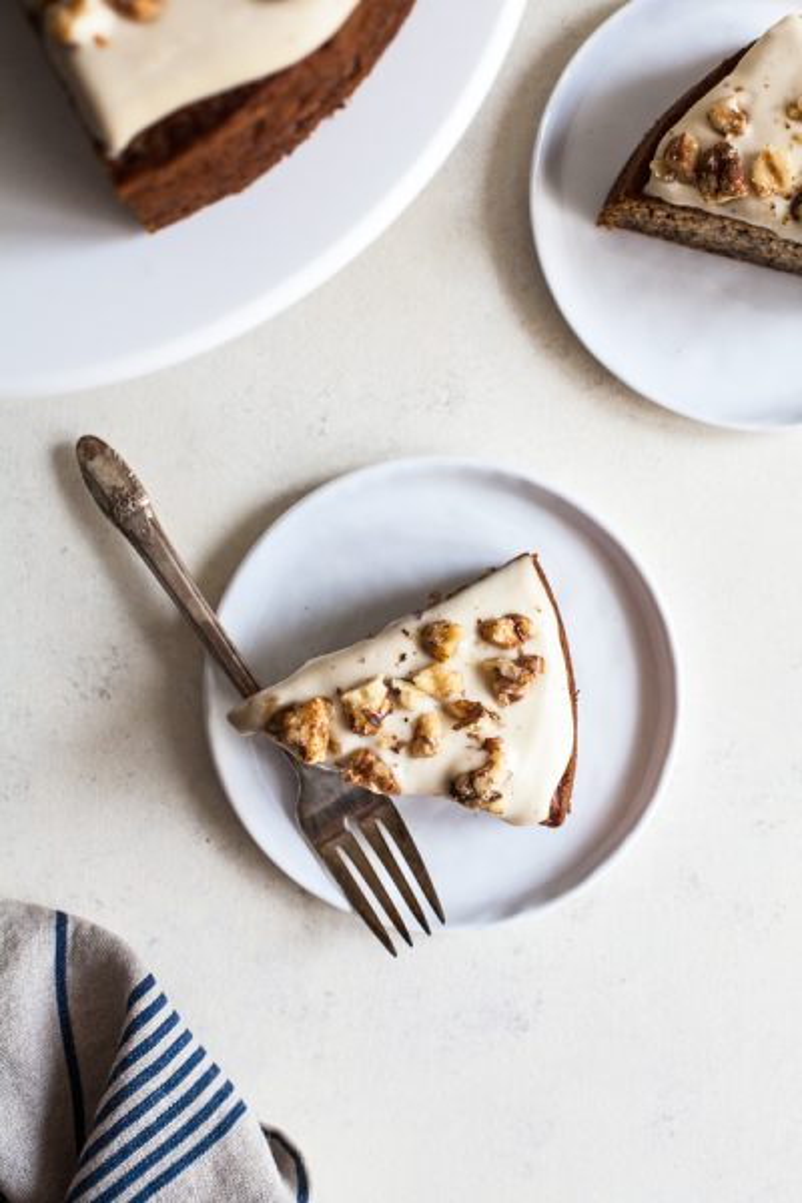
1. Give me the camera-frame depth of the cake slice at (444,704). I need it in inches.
23.8 inches.
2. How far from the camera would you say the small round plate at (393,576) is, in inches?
25.0 inches.
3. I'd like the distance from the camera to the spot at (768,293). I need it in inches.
24.8 inches.
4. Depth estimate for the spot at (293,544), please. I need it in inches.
24.9 inches.
